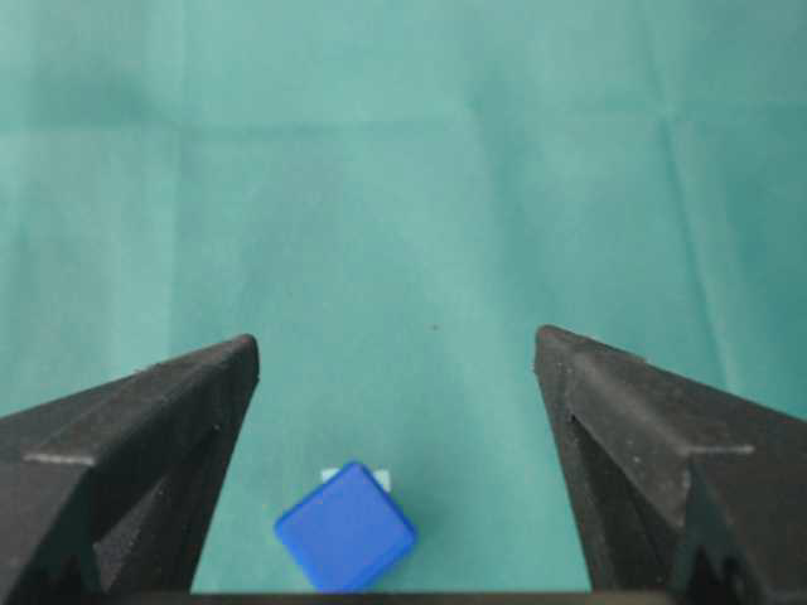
the blue block near x=347, y=527, width
Don't use digits.
Answer:
four centimetres
Depth reading at the blue block near x=347, y=527? Don't use digits.
Answer:
twenty-eight centimetres
